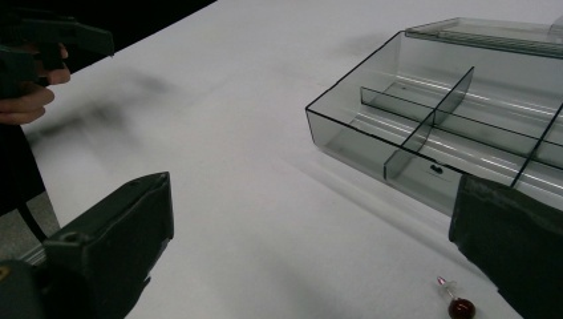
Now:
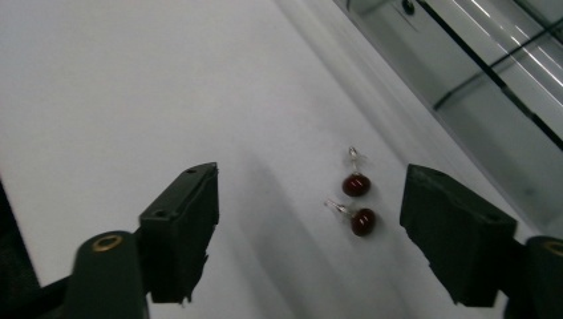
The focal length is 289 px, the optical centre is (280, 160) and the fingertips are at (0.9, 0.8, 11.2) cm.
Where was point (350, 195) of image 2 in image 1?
out of view
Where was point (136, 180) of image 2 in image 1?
out of view
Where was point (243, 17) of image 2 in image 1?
[307, 202]
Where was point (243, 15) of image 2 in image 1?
[307, 200]
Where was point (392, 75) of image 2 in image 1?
[438, 213]
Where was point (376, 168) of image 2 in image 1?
[467, 289]
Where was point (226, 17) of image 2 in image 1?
[295, 204]
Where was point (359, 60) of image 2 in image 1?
[407, 209]
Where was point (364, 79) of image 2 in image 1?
[418, 221]
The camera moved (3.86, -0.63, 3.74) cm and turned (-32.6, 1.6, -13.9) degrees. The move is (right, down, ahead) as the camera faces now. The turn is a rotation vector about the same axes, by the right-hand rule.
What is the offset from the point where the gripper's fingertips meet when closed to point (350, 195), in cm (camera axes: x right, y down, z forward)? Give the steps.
Same point in image 1: out of view, so can't triangulate
Estimated depth ≈ 11.8 cm
Right of the camera = (x - centre x) × depth / focal length = (350 - 280) × 11.8 / 289 = 2.9 cm
Down from the camera = (y - centre y) × depth / focal length = (195 - 160) × 11.8 / 289 = 1.4 cm
Offset = (right, down, depth) - fingertips = (2.9, 1.4, 11.8) - (0.9, 0.8, 11.2) = (2.0, 0.6, 0.6) cm
Would closing now pinch that exact spot? yes
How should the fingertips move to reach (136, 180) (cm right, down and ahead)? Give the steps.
Same point in image 1: out of view, so can't triangulate
Estimated depth ≈ 13.3 cm
Right of the camera = (x - centre x) × depth / focal length = (136 - 280) × 13.3 / 289 = -6.6 cm
Down from the camera = (y - centre y) × depth / focal length = (180 - 160) × 13.3 / 289 = 0.9 cm
Offset = (right, down, depth) - fingertips = (-6.6, 0.9, 13.3) - (0.9, 0.8, 11.2) = (-7.5, 0.1, 2.1) cm
Would closing now pinch that exact spot? no
